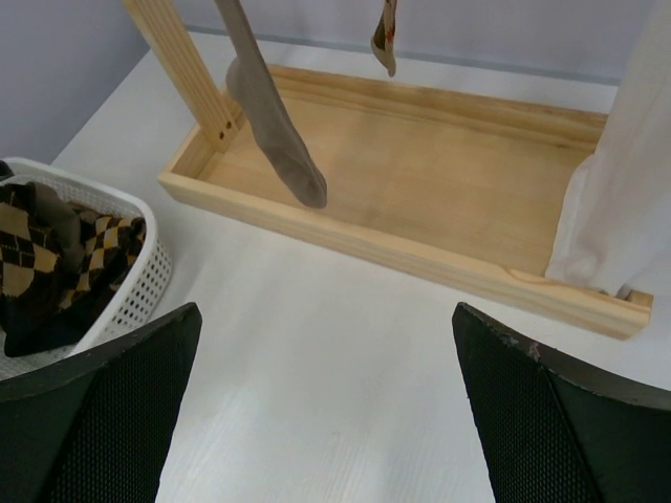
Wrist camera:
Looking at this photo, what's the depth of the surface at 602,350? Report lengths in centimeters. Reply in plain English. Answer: It's 38.8 cm away.
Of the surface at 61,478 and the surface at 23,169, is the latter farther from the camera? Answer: yes
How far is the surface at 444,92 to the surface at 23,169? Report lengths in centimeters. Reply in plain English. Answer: About 57.8 cm apart.
